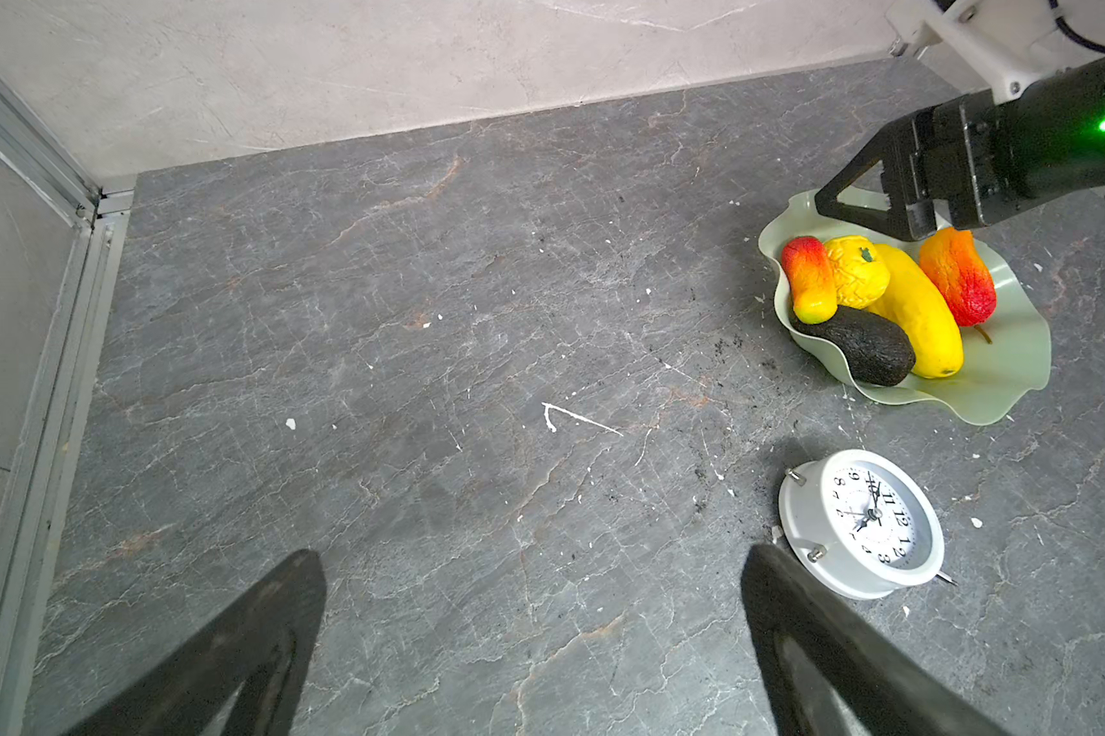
Question: Compared to the white alarm clock, is the long yellow fruit at column 912, row 304 down or up on screen?
Answer: up

Question: Which direction in the image, down or up, should the white alarm clock be moved toward the avocado?
Answer: up

Question: Would the gripper, opening to 1 inch, be too small for the bumpy yellow fruit at column 860, row 272?
Answer: yes

Question: Judging by the image, which way, down or up, should the bumpy yellow fruit at column 860, row 272 go to reach the white alarm clock?
Answer: down

